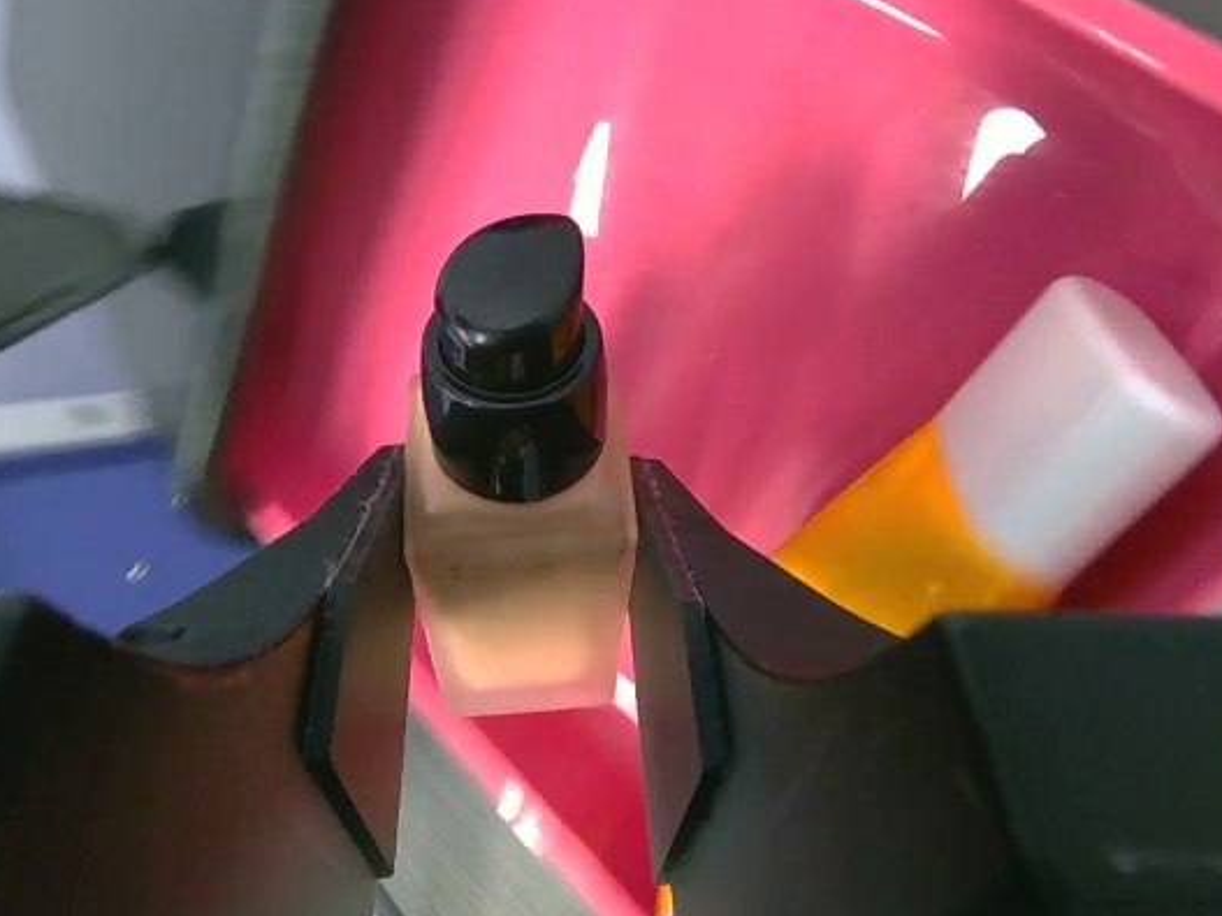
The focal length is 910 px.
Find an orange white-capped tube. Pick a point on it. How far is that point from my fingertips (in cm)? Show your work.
Where the fingertips would meet: at (528, 473), depth ≈ 14.9 cm
Orange white-capped tube: at (1005, 481), depth ≈ 11.9 cm
Forward = object depth − fingertip depth = 11.9 − 14.9 = -3.0 cm
Right of the fingertips ≈ 6.3 cm
Down from the fingertips ≈ -0.2 cm
Distance = √(forward² + right² + down²) = √((-3.0)² + 6.3² + (-0.2)²) = 7.0 cm
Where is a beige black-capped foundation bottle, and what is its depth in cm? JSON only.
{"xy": [508, 597], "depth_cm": 13.0}
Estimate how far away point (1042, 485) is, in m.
0.115
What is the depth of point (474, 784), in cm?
44.7
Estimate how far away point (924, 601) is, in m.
0.126
